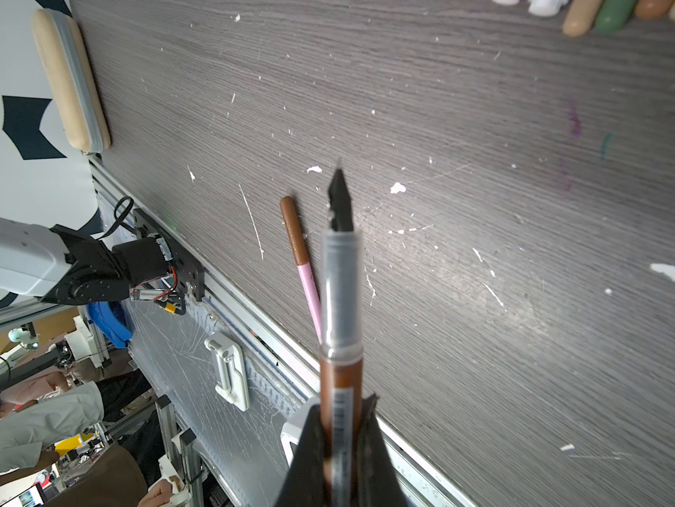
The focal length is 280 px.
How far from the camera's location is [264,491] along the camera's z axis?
1.628ft

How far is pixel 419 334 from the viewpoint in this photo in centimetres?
21.6

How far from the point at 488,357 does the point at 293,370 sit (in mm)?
227

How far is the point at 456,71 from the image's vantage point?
0.153 metres

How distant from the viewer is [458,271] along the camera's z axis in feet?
0.601

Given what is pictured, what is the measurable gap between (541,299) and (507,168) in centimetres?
7.2

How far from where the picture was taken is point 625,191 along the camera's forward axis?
4.97 inches

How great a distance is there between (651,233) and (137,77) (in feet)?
1.666

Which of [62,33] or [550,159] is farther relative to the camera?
[62,33]

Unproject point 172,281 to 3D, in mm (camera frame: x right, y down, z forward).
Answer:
(-254, 40, 441)

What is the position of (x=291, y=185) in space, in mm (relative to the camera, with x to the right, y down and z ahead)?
(-42, -56, 255)

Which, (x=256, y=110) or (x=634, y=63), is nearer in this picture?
(x=634, y=63)

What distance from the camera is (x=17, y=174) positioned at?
0.518 meters

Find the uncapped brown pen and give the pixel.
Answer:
[341,381]

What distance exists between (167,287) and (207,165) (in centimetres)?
21.9

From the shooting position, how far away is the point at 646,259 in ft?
0.420

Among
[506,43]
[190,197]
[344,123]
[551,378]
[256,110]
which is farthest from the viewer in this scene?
[190,197]

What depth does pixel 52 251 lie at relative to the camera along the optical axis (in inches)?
12.67
